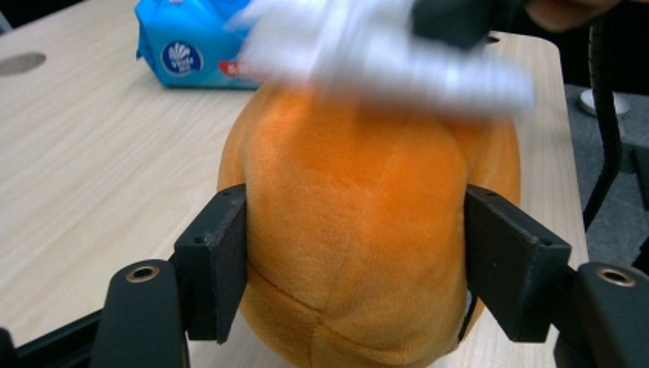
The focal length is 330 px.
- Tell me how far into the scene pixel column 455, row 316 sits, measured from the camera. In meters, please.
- The depth is 0.079 m.
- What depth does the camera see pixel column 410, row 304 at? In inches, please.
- It's roughly 2.8 in from the lens.
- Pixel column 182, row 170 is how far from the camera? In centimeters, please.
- It's roughly 23.4 cm from the lens.
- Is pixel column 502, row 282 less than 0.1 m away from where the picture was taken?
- Yes
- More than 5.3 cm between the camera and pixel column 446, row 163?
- Yes
